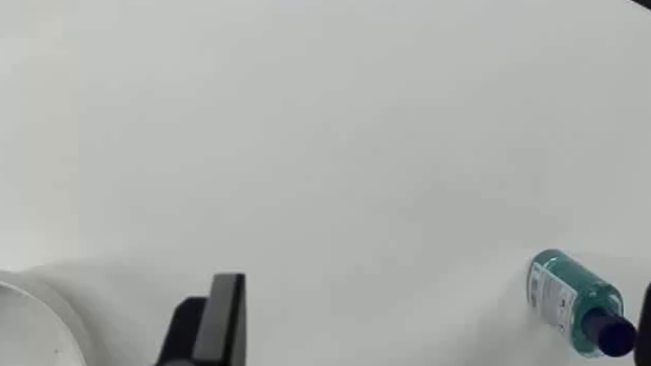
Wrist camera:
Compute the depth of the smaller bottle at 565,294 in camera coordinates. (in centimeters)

46.4 centimeters.

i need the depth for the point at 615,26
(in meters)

0.516 meters.

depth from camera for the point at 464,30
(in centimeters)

51.0 centimeters.

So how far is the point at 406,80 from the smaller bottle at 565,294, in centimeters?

17.9 centimeters.

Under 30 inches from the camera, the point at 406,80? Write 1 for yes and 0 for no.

1

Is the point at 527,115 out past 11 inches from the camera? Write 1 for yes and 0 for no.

1

